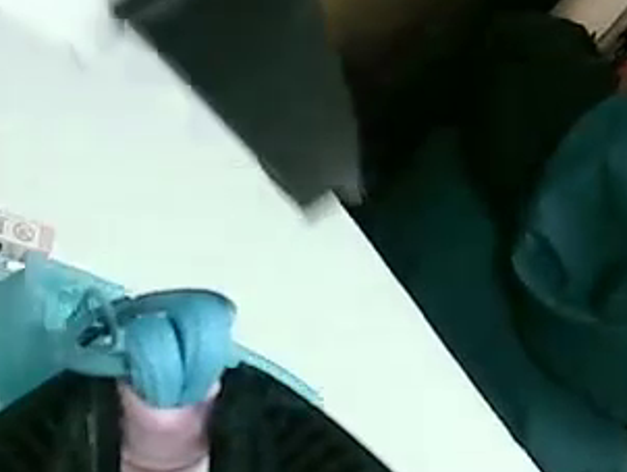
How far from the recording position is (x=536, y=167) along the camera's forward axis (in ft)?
2.824

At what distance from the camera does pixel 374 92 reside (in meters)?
1.688

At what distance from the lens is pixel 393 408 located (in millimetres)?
528

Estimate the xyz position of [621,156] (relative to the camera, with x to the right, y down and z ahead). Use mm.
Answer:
(260, -67, 832)

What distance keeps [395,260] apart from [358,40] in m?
0.634

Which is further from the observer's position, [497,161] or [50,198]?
[497,161]

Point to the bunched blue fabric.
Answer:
[152, 337]

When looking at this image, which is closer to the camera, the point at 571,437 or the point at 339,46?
the point at 571,437

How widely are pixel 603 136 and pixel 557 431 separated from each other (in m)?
0.270

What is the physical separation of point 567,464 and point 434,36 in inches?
36.87

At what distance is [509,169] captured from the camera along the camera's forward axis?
0.877 meters

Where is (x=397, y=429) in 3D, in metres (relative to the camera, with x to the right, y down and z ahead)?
(0.046, 0.106, 0.518)

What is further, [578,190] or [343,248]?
[578,190]

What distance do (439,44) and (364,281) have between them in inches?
46.63

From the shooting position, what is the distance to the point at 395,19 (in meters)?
1.509

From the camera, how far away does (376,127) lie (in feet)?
6.025

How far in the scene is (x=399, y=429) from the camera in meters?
0.520

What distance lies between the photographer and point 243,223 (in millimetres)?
549
